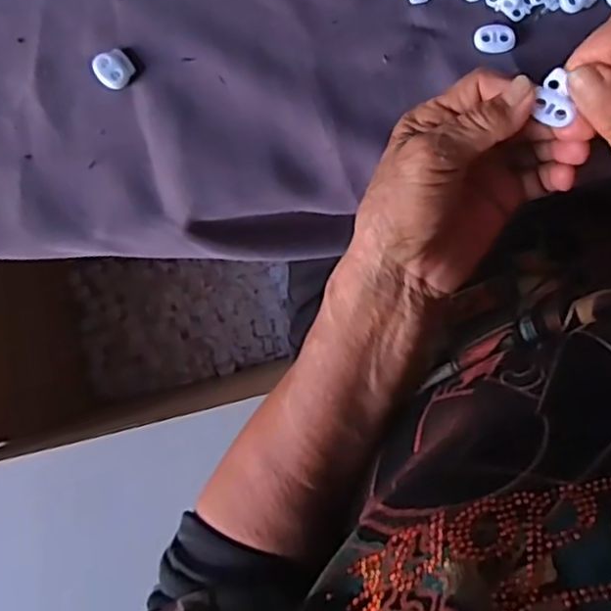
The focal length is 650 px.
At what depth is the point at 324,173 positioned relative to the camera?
351 mm

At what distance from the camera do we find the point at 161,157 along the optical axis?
14.44 inches

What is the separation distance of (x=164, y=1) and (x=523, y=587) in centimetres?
33.4

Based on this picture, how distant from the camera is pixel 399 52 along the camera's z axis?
34.0cm

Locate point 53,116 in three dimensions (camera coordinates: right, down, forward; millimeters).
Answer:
(-138, -108, 377)

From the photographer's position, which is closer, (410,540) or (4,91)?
(410,540)

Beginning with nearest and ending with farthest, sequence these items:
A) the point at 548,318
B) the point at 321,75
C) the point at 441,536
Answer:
the point at 441,536, the point at 548,318, the point at 321,75

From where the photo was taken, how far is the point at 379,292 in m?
0.291

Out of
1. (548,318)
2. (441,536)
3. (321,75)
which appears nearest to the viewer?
(441,536)

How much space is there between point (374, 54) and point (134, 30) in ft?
0.449

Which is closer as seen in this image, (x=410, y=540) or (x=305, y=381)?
(x=410, y=540)

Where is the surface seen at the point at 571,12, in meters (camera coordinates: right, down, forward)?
(0.146, -0.161, 0.320)

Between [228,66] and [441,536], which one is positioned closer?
[441,536]

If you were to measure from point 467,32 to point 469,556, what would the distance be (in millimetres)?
256

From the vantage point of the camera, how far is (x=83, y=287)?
95.2 cm

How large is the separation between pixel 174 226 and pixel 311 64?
0.383ft

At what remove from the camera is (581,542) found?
21.7 cm

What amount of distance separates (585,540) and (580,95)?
0.161m

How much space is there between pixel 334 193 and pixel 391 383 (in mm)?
107

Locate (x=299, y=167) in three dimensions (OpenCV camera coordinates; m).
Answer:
(-0.003, -0.076, 0.353)

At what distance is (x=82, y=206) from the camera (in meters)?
0.375

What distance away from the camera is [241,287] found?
2.909 ft

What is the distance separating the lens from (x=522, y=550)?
8.67 inches
